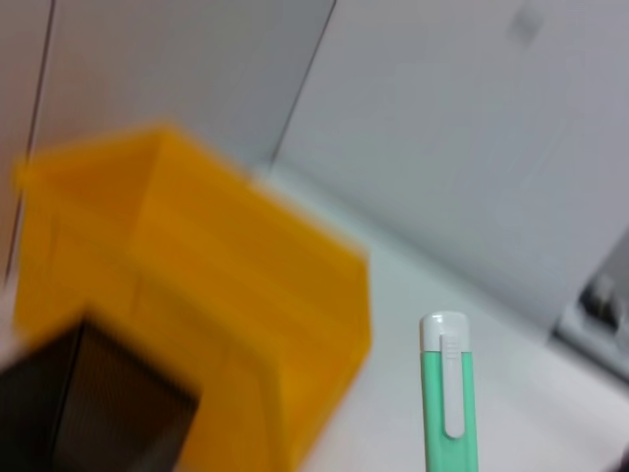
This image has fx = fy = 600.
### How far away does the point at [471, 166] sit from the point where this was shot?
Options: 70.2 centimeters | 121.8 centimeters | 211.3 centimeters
70.2 centimeters

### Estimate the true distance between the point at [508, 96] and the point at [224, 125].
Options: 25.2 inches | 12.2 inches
12.2 inches

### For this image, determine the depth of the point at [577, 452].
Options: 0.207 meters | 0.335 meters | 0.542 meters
0.542 meters

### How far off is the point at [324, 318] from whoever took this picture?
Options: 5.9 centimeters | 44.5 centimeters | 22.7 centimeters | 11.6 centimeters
44.5 centimeters

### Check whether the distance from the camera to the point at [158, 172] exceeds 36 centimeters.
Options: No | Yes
Yes

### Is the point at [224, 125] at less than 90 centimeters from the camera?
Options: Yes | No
Yes

